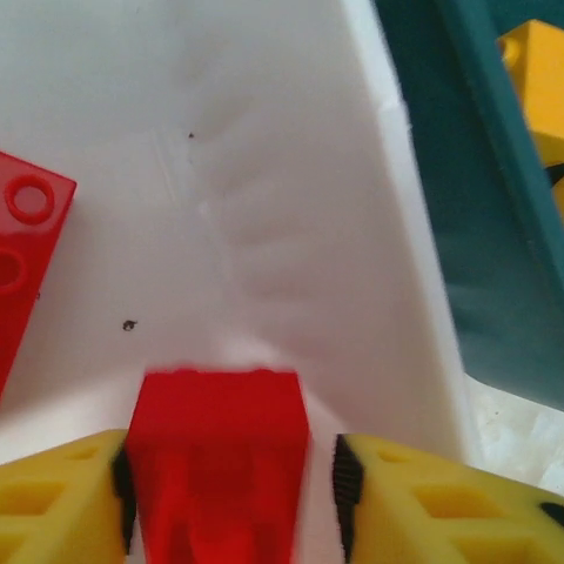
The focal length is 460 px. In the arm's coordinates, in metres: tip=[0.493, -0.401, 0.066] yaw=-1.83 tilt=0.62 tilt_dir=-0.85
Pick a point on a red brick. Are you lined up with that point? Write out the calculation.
Red brick: pixel (216, 451)
Spot straight below the gripper: (238, 454)
Error right in the image ≈ -0.010 m
Error up in the image ≈ 0.006 m
Image right, in the arm's axes = (cos(yaw), sin(yaw)) = (cos(-1.83), sin(-1.83)) = (-0.256, -0.967)
Image up, in the arm's axes = (-sin(yaw), cos(yaw)) = (0.967, -0.256)
Move = error right × image right + error up × image up = -0.010 × (-0.256, -0.967) + 0.006 × (0.967, -0.256) = (0.008, 0.008) m
New position = tip + move = (0.493, -0.401) + (0.008, 0.008) = (0.501, -0.393) m
Distance to move = √(0.008² + 0.008²) = 0.011 m
Lined up (within 0.02 m)? 0.011 < 0.02, so yes
